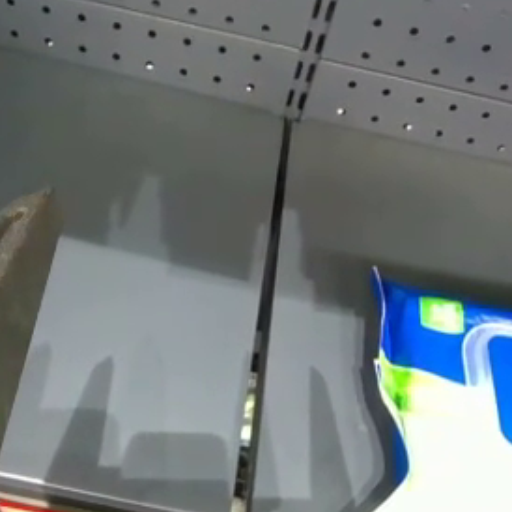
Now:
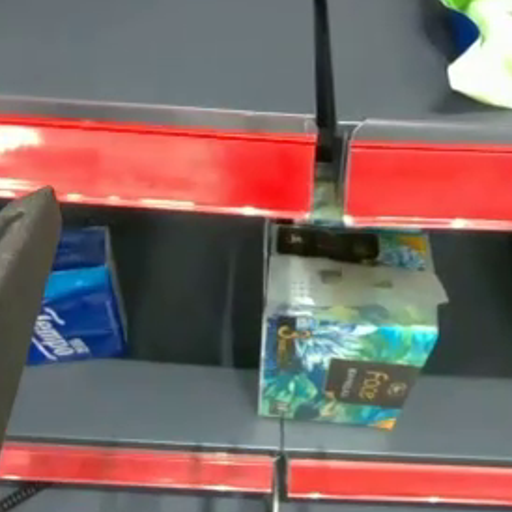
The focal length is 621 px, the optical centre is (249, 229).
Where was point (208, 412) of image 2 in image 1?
out of view
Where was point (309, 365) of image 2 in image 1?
out of view
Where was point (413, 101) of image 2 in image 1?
[333, 506]
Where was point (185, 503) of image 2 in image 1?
out of view
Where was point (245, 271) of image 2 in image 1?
hidden
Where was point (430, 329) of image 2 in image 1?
out of view
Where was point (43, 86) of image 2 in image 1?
out of view
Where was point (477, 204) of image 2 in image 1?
out of view
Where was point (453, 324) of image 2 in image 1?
hidden
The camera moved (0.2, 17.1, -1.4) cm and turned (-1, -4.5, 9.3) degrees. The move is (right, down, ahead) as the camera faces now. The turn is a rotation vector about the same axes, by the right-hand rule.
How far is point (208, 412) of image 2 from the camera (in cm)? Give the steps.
Same point in image 1: out of view, so can't triangulate
Estimated depth: about 62.5 cm
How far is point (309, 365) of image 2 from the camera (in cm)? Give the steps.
Same point in image 1: out of view, so can't triangulate
Estimated depth: about 52.4 cm
